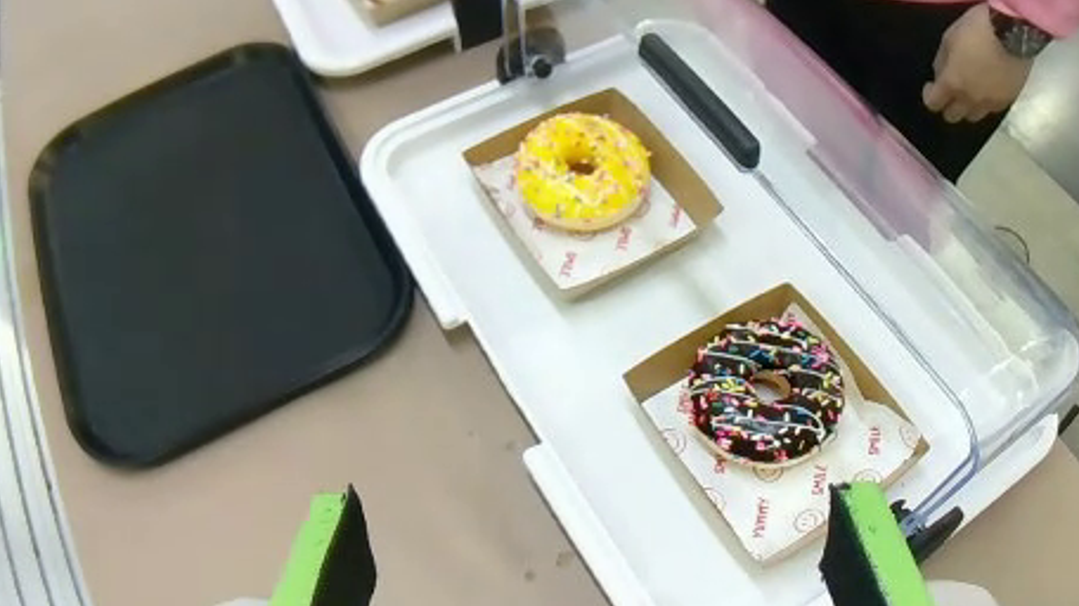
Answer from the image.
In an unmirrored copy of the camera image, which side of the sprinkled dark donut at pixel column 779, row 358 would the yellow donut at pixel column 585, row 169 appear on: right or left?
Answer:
left
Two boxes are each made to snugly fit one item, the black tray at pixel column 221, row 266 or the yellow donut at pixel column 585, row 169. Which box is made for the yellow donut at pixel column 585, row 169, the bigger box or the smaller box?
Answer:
the smaller box
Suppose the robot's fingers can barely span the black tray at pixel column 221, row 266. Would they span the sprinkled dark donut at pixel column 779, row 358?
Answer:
yes
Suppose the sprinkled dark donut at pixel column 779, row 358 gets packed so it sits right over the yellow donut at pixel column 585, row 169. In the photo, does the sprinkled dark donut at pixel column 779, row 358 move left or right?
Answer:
left
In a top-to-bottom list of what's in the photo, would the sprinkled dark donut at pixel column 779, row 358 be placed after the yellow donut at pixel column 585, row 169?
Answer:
yes
